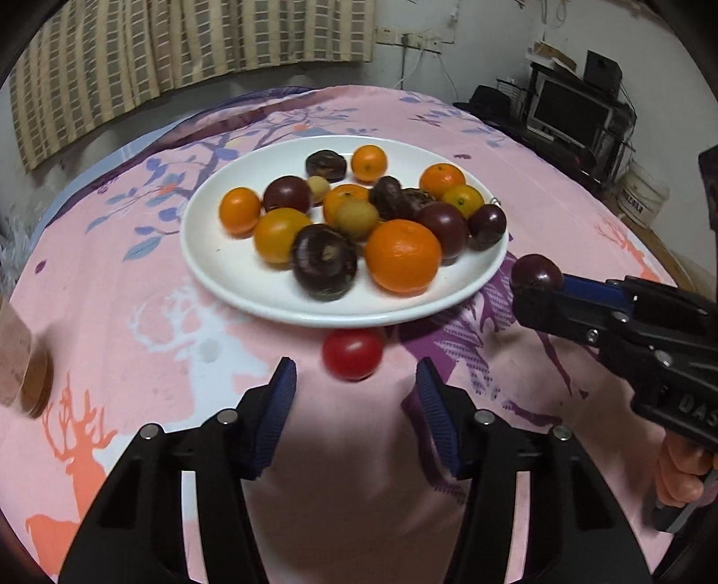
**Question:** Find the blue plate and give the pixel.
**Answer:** Not in this picture.

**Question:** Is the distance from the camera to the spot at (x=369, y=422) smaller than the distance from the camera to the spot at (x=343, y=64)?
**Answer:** Yes.

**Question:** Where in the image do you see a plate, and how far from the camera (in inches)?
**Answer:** (x=202, y=252), 7 in

